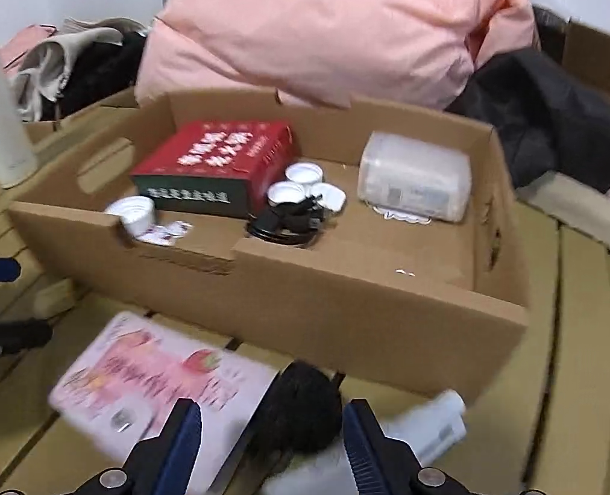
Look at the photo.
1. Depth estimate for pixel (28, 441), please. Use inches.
5.5 in
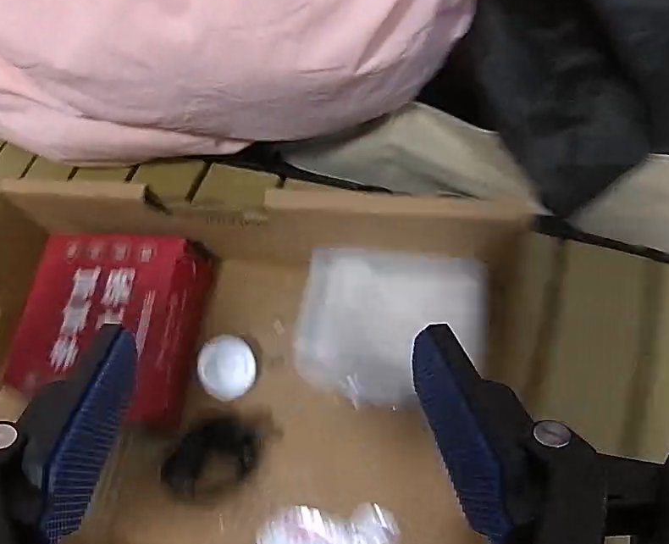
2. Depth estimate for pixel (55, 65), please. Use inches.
9.7 in
